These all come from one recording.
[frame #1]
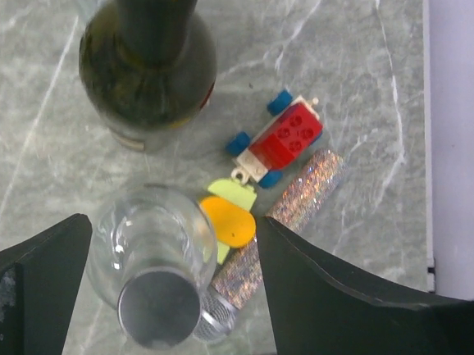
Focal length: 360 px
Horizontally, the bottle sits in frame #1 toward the left.
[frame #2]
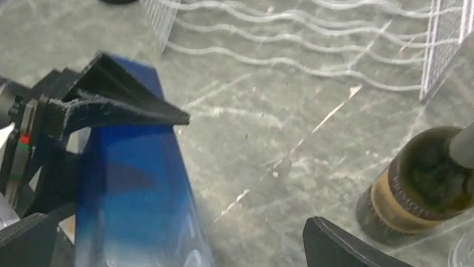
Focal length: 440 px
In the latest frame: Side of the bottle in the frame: right.
